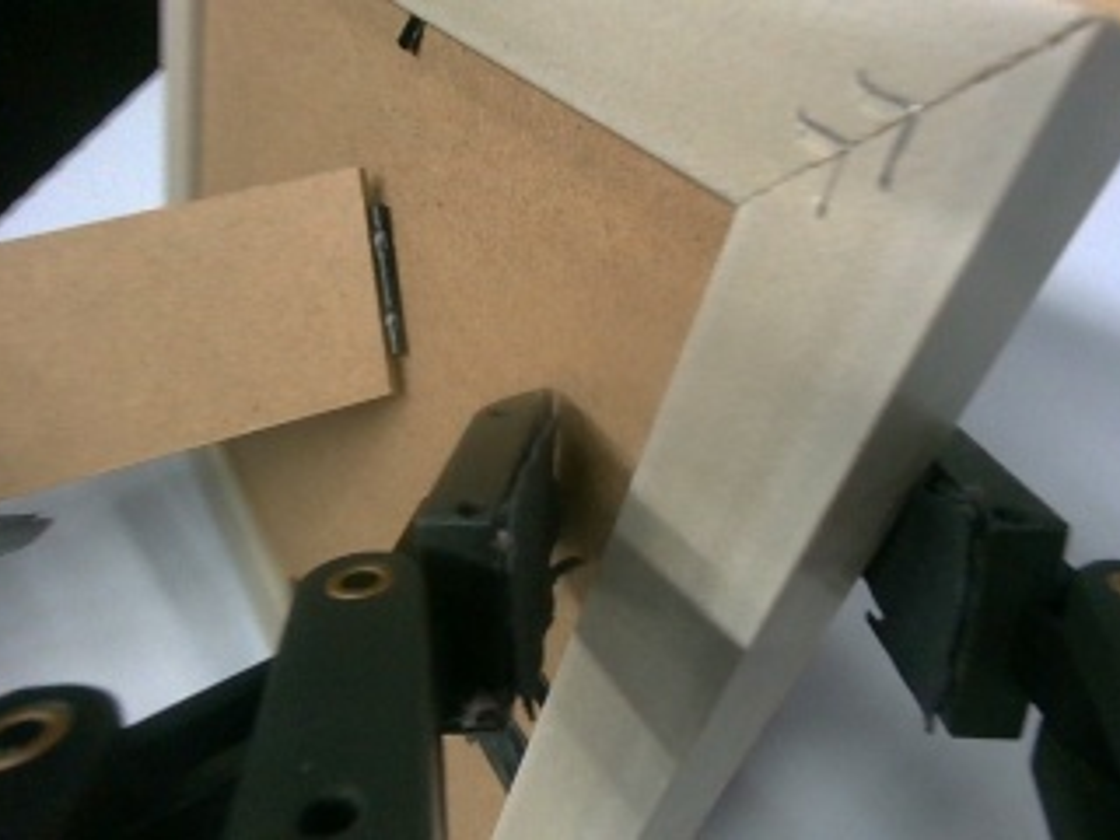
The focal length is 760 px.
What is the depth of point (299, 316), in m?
0.156
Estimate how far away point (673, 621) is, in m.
0.099
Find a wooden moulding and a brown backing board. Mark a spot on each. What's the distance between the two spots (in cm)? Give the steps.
Wooden moulding: pixel (740, 201), depth ~ 7.4 cm
Brown backing board: pixel (103, 344), depth ~ 15.5 cm
Gap in the image plane ~ 11.9 cm
Depth gap = 15.5 - 7.4 = 8.1 cm
Total distance = sqrt(gap in the image plane**2 + depth gap**2) = sqrt(11.9**2 + 8.1**2) = 14.4 cm
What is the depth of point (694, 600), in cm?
9.6
